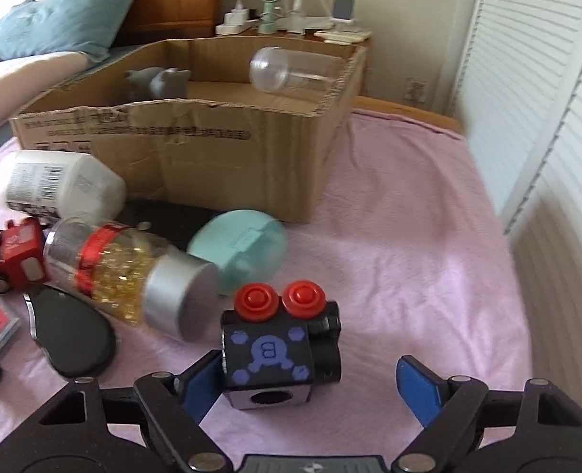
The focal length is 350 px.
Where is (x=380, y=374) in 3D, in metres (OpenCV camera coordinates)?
(0.041, 0.063, 0.152)

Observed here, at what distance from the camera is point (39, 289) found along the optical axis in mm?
168

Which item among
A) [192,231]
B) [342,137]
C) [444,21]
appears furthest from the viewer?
[444,21]

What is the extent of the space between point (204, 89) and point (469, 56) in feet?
3.279

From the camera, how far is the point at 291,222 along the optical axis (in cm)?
22.4

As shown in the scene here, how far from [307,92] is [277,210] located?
203 millimetres

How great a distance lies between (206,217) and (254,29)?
1.034 metres

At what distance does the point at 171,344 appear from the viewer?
16.0cm

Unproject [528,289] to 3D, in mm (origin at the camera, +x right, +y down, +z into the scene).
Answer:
(357, 71, 445)

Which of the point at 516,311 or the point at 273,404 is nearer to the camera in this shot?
the point at 273,404

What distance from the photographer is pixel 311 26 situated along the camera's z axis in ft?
3.261

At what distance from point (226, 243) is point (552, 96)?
62.2 cm

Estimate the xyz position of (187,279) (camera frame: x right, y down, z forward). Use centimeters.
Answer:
(-4.3, 1.7, 14.0)

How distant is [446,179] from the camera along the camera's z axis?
27.6 centimetres

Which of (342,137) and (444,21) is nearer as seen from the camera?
(342,137)

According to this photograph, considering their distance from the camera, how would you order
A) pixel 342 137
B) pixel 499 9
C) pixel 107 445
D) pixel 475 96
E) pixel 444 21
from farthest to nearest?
1. pixel 444 21
2. pixel 475 96
3. pixel 499 9
4. pixel 342 137
5. pixel 107 445

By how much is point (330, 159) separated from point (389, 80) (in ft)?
3.697

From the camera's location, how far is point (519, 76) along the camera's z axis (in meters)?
0.608

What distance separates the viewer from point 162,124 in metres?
0.189

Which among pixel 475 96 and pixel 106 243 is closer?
pixel 106 243

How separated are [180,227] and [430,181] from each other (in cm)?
19.8

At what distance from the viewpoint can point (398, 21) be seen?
3.405ft

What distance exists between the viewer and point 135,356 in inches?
6.04
